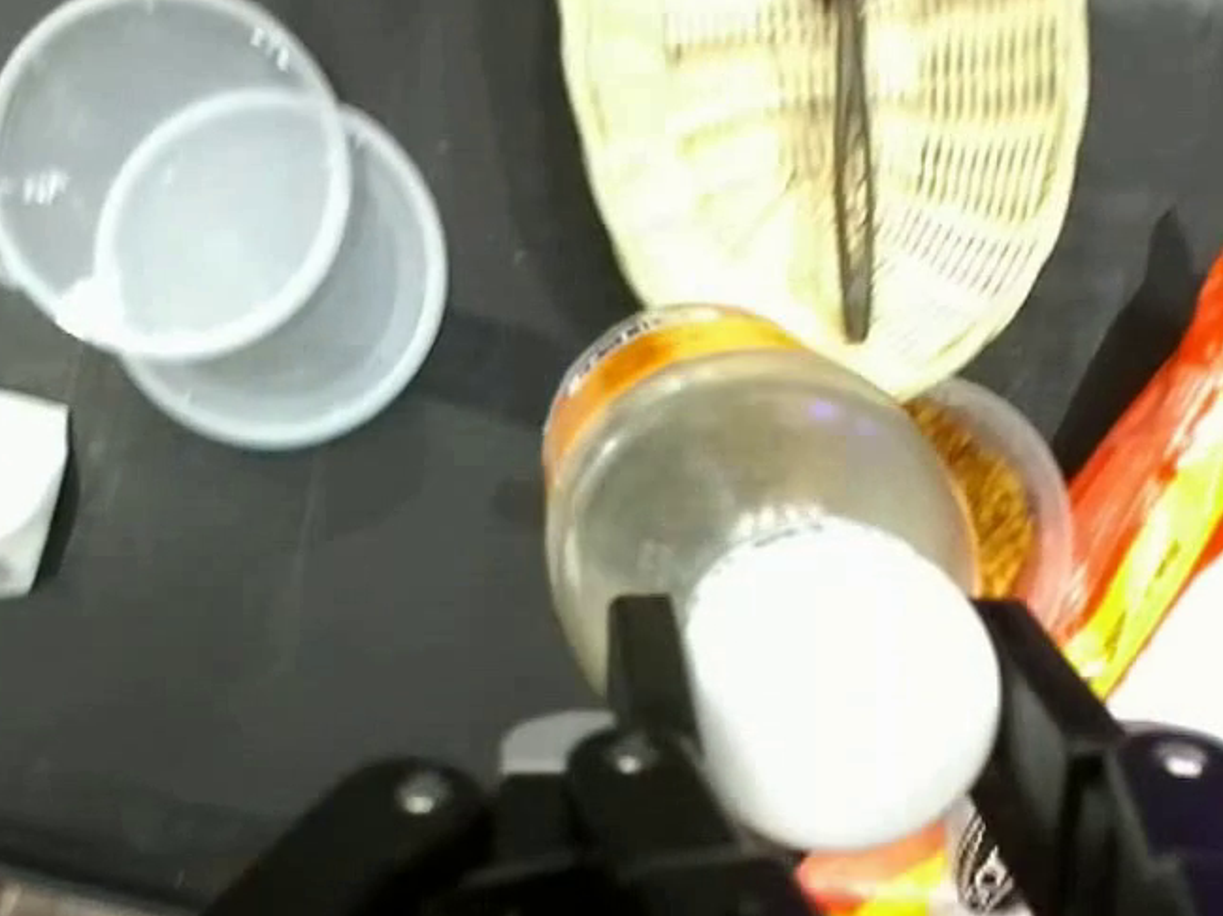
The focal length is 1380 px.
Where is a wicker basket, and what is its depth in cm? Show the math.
Position in the image: (696, 16)
Edges: (579, 130), (1080, 130)
Size in the image = 1080 - 579 = 501 px
Actual size: about 15.7 cm
Depth = focal length * actual size / size in the image = 1380 * 15.7 / 501 = 43.2 cm
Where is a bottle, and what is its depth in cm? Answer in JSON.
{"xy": [754, 496], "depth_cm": 18.2}
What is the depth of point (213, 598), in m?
0.495
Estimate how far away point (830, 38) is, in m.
0.474
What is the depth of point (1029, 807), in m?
0.150
